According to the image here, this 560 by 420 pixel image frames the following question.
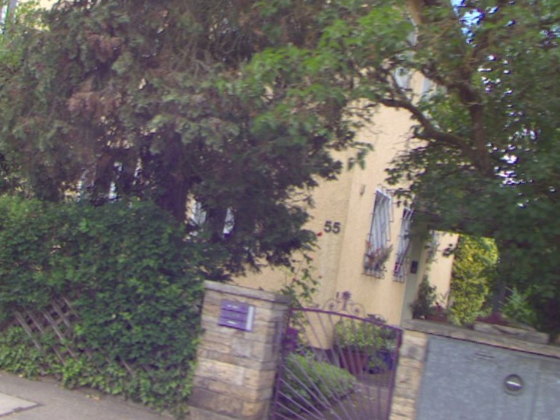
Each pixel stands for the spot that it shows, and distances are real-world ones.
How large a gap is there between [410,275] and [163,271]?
1030cm

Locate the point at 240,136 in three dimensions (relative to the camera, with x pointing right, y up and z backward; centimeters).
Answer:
(-32, 55, -592)

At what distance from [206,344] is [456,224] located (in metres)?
2.24

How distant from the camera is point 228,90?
5.75 meters

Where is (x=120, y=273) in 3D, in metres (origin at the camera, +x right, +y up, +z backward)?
(-1.43, -0.54, -6.62)

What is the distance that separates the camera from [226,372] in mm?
6304

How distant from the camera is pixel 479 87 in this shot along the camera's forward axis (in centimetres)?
590

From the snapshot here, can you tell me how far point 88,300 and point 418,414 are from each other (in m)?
3.00

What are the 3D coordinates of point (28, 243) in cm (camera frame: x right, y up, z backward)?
(-237, -30, -690)

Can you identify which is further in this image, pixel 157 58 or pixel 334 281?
pixel 334 281

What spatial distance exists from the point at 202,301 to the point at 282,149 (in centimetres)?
158

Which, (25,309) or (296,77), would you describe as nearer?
(296,77)

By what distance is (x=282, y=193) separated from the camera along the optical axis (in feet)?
23.4

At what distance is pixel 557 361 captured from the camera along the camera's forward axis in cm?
609

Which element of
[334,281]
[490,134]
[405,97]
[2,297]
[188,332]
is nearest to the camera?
[405,97]

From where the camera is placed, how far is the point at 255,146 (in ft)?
20.0

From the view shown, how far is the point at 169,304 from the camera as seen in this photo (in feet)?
21.2

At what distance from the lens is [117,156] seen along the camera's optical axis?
301 inches

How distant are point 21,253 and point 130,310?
1.24 meters

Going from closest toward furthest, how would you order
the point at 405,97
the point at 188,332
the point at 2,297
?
the point at 405,97
the point at 188,332
the point at 2,297

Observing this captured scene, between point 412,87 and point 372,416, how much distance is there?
4.25 metres

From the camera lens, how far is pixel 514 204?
6237mm

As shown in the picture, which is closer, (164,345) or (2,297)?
(164,345)
